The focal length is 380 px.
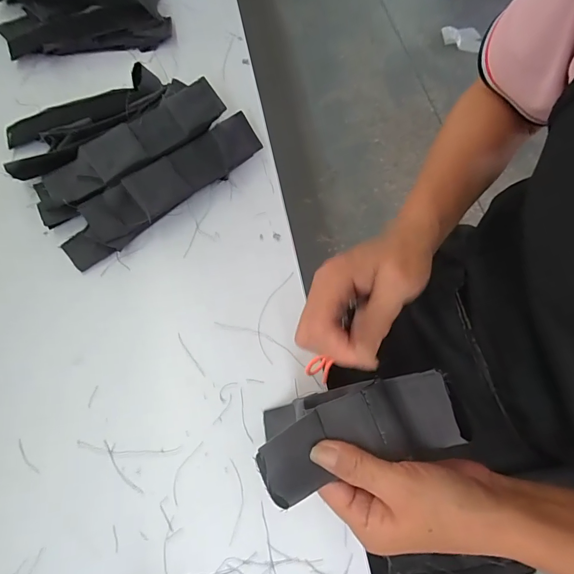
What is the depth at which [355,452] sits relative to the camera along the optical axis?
226 millimetres

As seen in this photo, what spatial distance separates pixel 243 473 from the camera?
326mm

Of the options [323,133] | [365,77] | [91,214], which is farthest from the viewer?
[365,77]

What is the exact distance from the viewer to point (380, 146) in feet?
4.765

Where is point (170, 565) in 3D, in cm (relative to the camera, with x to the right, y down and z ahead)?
(-9.3, 22.2, 30.0)

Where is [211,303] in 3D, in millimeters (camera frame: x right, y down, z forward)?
(-77, 17, 386)

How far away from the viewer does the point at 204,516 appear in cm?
31.3

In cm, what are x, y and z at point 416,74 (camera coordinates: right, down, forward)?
(60.4, -99.2, 178.2)

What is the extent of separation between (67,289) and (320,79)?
1.407 meters

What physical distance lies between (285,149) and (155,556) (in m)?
1.306

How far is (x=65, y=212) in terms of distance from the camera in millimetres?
398

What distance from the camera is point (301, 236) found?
49.28 inches

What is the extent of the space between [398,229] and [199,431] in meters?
0.240

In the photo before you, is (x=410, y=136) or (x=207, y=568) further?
(x=410, y=136)

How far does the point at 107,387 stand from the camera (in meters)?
0.351

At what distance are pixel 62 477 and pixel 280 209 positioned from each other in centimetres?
32.8

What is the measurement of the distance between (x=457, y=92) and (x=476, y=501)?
5.753 feet

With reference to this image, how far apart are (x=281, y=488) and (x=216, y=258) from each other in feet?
0.822

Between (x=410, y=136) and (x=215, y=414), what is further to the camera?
(x=410, y=136)

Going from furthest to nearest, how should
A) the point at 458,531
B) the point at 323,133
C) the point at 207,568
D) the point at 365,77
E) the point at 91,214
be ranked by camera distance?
the point at 365,77 → the point at 323,133 → the point at 91,214 → the point at 207,568 → the point at 458,531

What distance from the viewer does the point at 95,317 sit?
37.4 cm

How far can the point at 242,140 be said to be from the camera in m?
0.423

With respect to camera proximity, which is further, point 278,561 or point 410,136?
point 410,136
